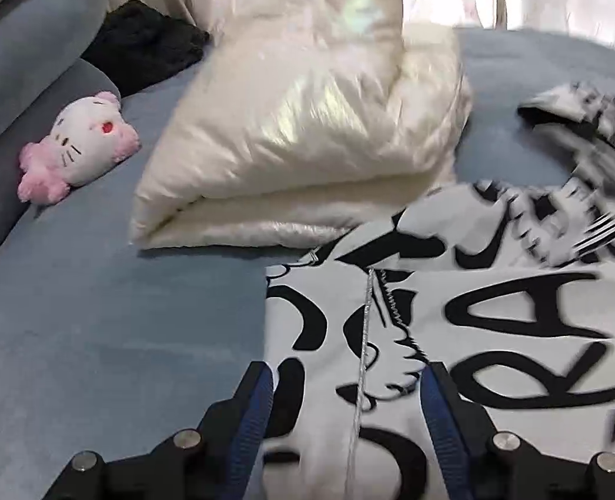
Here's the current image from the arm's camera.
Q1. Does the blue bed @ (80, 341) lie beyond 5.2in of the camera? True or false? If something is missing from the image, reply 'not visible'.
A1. true

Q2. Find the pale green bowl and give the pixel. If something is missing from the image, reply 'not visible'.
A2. not visible

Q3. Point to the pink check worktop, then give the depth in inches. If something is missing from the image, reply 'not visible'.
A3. not visible

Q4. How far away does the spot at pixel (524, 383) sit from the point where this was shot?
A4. Estimated at 6.4in.

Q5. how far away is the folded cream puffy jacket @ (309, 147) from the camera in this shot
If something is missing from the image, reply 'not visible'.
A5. It's 9.9in away.

